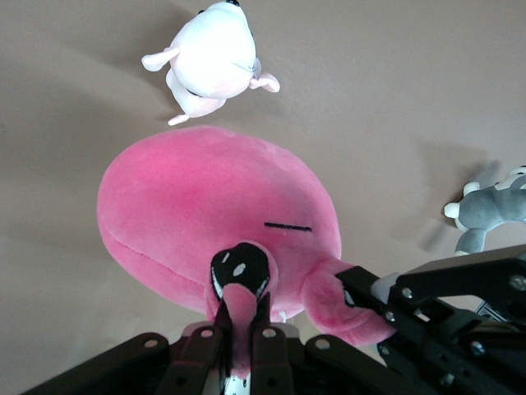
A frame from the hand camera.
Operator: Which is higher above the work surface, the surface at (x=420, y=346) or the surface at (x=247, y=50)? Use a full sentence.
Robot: The one that's higher is the surface at (x=420, y=346).
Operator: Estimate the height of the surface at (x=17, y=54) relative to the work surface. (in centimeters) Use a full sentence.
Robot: The surface at (x=17, y=54) is 0.0 centimeters above the work surface.
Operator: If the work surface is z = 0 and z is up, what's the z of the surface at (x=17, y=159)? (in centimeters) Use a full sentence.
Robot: Measured up from the work surface, the surface at (x=17, y=159) is at 0.0 centimeters.
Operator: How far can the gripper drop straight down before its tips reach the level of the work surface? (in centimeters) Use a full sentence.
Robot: To bring its tips level with the work surface, the hand must descend 43.0 centimeters.
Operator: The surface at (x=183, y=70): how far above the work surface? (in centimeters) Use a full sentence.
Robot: The surface at (x=183, y=70) is 14.6 centimeters above the work surface.
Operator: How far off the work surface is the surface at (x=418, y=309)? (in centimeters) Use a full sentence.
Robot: The surface at (x=418, y=309) is 45.6 centimeters above the work surface.
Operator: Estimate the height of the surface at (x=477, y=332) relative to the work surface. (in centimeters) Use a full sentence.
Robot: Relative to the work surface, the height of the surface at (x=477, y=332) is 47.9 centimeters.
